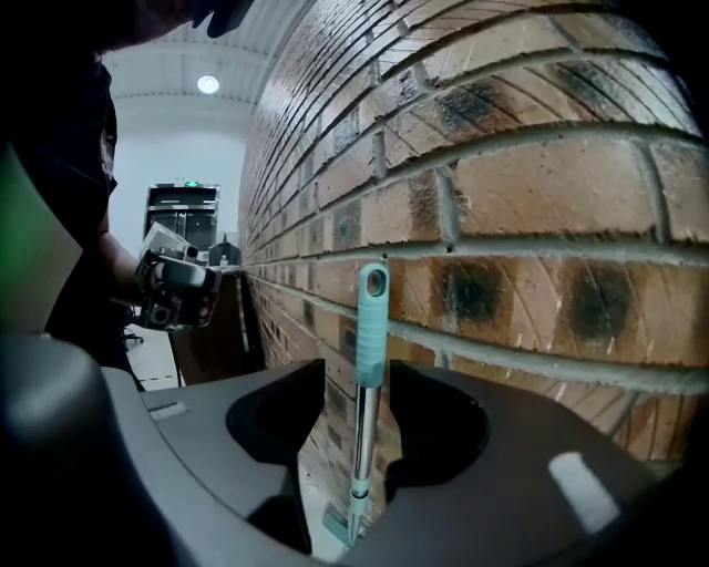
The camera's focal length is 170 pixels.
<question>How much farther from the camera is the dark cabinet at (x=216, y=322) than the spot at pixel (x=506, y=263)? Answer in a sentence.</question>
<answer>The dark cabinet at (x=216, y=322) is farther from the camera than the spot at pixel (x=506, y=263) by 62.4 cm.</answer>
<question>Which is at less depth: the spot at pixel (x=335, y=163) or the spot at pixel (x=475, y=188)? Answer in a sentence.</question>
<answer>Looking at the spot at pixel (x=335, y=163) and the spot at pixel (x=475, y=188), the camera sits closer to the spot at pixel (x=475, y=188).</answer>
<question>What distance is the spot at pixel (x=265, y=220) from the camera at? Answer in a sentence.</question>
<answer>Measured from the camera, the spot at pixel (x=265, y=220) is 50.8 cm away.</answer>
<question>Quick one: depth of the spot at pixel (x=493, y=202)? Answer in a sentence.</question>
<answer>The distance between the lens and the spot at pixel (x=493, y=202) is 7.0 cm.</answer>
